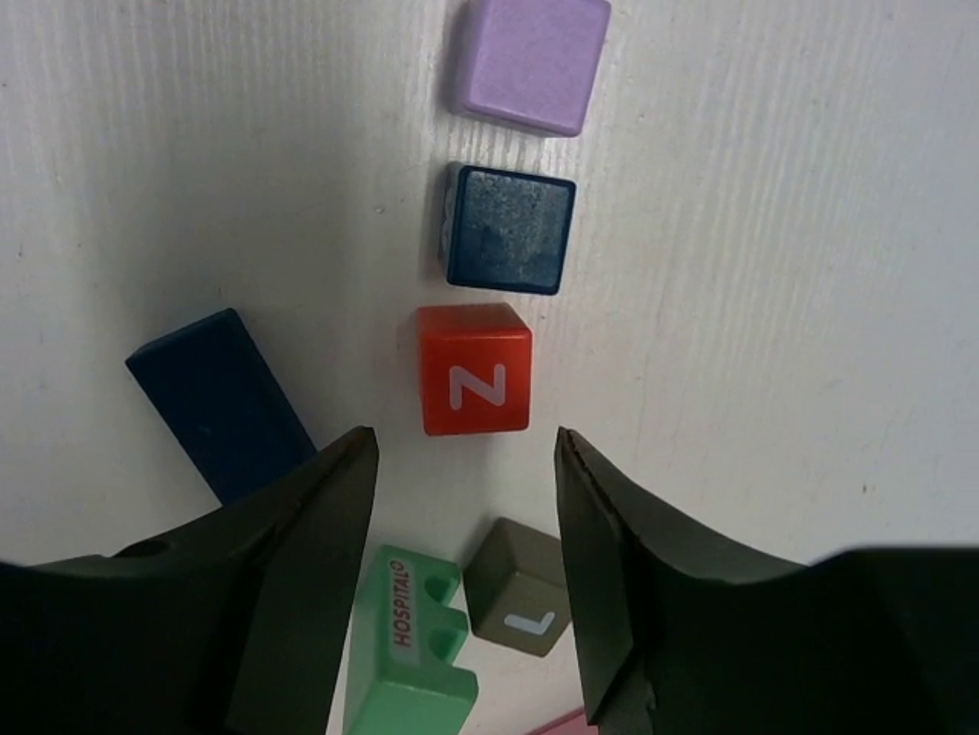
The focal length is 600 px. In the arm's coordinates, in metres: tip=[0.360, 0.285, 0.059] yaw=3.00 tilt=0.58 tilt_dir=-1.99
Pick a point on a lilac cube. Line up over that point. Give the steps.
Lilac cube: pixel (531, 52)
Spot straight below the gripper: (456, 418)
Gap right in the picture ≈ 0.017 m
Gap up in the picture ≈ 0.090 m
Picture right, in the arm's axes = (cos(yaw), sin(yaw)) = (cos(3.00), sin(3.00)) = (-0.990, 0.141)
Picture up, in the arm's axes = (-sin(yaw), cos(yaw)) = (-0.141, -0.990)
Move = gap right × picture right + gap up × picture up = 0.017 × (-0.990, 0.141) + 0.090 × (-0.141, -0.990) = (-0.030, -0.087) m
Goal = tip + move = (0.360, 0.285) + (-0.030, -0.087) = (0.330, 0.198) m
Length of the move = √((-0.030)² + (-0.087)²) = 0.092 m
Lined up before the move (within 0.02 m)? 0.092 ≥ 0.02, so no
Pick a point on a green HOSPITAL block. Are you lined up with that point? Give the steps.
Green HOSPITAL block: pixel (406, 688)
Spot straight below the gripper: (456, 418)
Gap right in the picture ≈ -0.017 m
Gap up in the picture ≈ -0.065 m
Picture right, in the arm's axes = (cos(yaw), sin(yaw)) = (cos(3.00), sin(3.00)) = (-0.990, 0.141)
Picture up, in the arm's axes = (-sin(yaw), cos(yaw)) = (-0.141, -0.990)
Move = gap right × picture right + gap up × picture up = -0.017 × (-0.990, 0.141) + (-0.065) × (-0.141, -0.990) = (0.026, 0.062) m
Goal = tip + move = (0.360, 0.285) + (0.026, 0.062) = (0.386, 0.347) m
Length of the move = √(0.026² + 0.062²) = 0.067 m
Lined up (within 0.02 m)? 0.067 ≥ 0.02, so no
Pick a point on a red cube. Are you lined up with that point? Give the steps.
Red cube: pixel (474, 345)
Spot straight below the gripper: (456, 418)
Gap right in the picture ≈ 0.005 m
Gap up in the picture ≈ 0.021 m
Picture right, in the arm's axes = (cos(yaw), sin(yaw)) = (cos(3.00), sin(3.00)) = (-0.990, 0.141)
Picture up, in the arm's axes = (-sin(yaw), cos(yaw)) = (-0.141, -0.990)
Move = gap right × picture right + gap up × picture up = 0.005 × (-0.990, 0.141) + 0.021 × (-0.141, -0.990) = (-0.008, -0.020) m
Goal = tip + move = (0.360, 0.285) + (-0.008, -0.020) = (0.352, 0.265) m
Length of the move = √((-0.008)² + (-0.020)²) = 0.022 m
Lined up (within 0.02 m)? 0.022 ≥ 0.02, so no
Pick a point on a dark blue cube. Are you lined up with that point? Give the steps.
Dark blue cube: pixel (508, 218)
Spot straight below the gripper: (456, 418)
Gap right in the picture ≈ 0.013 m
Gap up in the picture ≈ 0.053 m
Picture right, in the arm's axes = (cos(yaw), sin(yaw)) = (cos(3.00), sin(3.00)) = (-0.990, 0.141)
Picture up, in the arm's axes = (-sin(yaw), cos(yaw)) = (-0.141, -0.990)
Move = gap right × picture right + gap up × picture up = 0.013 × (-0.990, 0.141) + 0.053 × (-0.141, -0.990) = (-0.020, -0.051) m
Goal = tip + move = (0.360, 0.285) + (-0.020, -0.051) = (0.340, 0.234) m
Length of the move = √((-0.020)² + (-0.051)²) = 0.055 m
Lined up (within 0.02 m)? 0.055 ≥ 0.02, so no
